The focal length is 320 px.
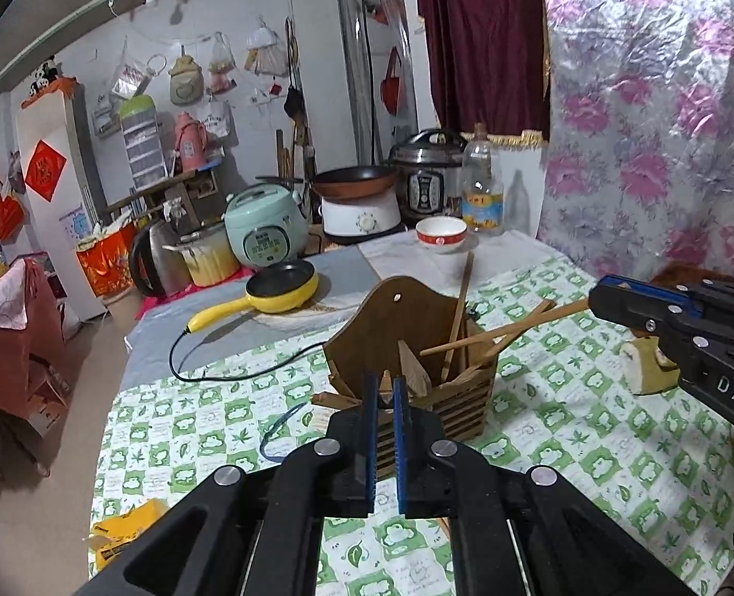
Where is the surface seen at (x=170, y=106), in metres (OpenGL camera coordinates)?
(-1.370, 1.318, -1.607)

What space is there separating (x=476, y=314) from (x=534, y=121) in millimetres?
493

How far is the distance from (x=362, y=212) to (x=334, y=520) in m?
0.711

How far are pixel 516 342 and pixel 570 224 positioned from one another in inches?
16.49

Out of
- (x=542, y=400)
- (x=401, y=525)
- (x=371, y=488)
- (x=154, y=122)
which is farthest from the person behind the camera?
(x=154, y=122)

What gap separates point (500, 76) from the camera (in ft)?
2.239

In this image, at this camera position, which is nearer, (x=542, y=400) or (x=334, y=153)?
(x=542, y=400)

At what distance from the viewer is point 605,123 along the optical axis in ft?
1.465

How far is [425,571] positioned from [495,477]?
258 millimetres

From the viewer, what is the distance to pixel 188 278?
33.79 inches

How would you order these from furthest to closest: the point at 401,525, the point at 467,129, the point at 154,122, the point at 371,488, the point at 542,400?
the point at 154,122
the point at 467,129
the point at 542,400
the point at 401,525
the point at 371,488

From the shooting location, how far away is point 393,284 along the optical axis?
0.272 m

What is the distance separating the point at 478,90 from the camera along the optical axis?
0.797 meters

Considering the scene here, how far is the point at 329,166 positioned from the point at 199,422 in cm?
206.0

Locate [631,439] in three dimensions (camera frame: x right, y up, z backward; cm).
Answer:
(32.2, -17.4, -26.3)

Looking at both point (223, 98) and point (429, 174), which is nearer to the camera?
point (429, 174)

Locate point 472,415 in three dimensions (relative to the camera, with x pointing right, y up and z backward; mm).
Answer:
(109, -123, -306)

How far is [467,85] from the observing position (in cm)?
82.5

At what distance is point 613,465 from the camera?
9.76 inches

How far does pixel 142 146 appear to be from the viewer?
1419 mm

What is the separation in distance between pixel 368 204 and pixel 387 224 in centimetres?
8.0

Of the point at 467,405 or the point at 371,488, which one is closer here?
the point at 371,488

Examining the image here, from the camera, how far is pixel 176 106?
1624 millimetres
